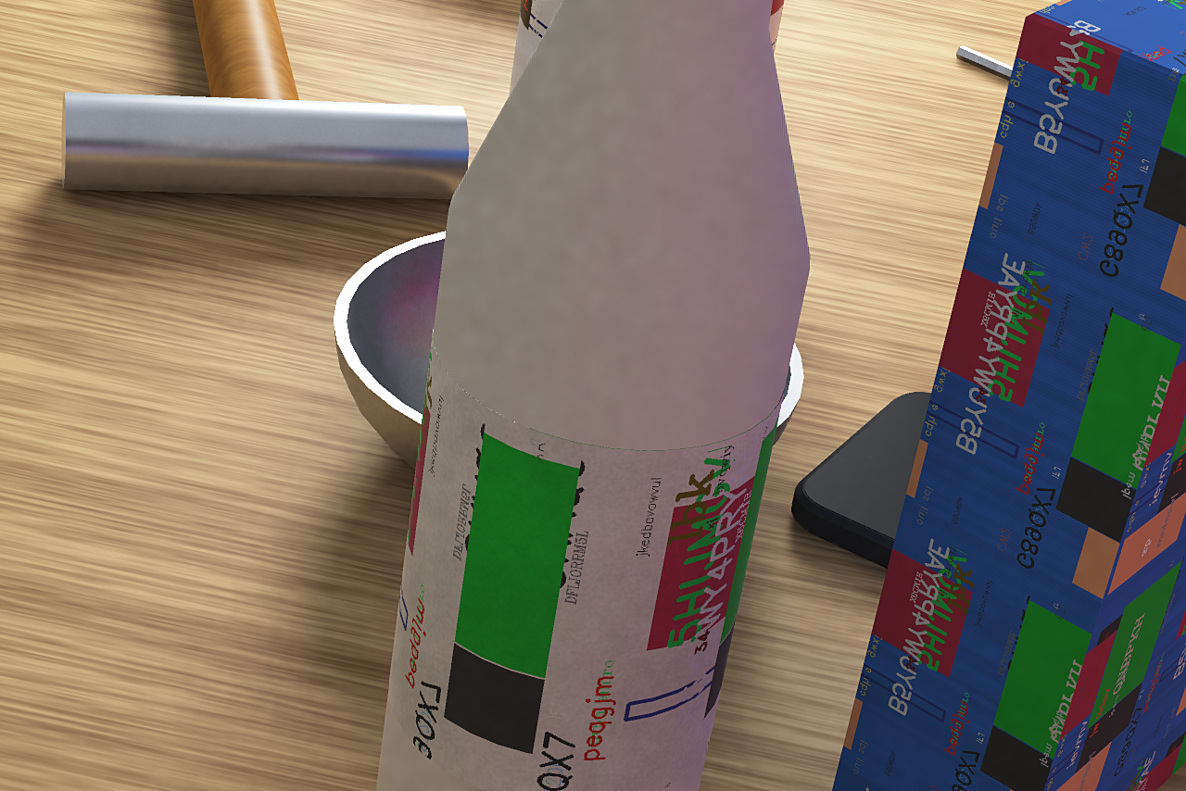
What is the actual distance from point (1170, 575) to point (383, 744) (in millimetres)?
150

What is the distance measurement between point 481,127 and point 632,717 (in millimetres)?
356

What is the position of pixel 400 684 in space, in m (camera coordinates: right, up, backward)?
(-0.034, -0.051, -0.442)

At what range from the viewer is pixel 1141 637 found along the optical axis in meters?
0.464

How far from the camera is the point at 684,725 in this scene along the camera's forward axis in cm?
43.5

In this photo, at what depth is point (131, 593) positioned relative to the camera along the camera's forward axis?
1.745ft

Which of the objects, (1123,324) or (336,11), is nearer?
(1123,324)

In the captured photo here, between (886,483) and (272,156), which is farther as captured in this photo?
(272,156)

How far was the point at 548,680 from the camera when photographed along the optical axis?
418mm

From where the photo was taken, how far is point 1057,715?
0.449m

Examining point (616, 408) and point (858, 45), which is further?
point (858, 45)

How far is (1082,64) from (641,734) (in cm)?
13.5

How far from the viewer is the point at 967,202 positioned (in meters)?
0.754

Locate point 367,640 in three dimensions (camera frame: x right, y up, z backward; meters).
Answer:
(-0.048, -0.052, -0.530)

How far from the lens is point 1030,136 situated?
16.22 inches

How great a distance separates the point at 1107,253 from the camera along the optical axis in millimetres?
410

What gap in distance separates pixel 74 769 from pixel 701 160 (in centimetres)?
19.1
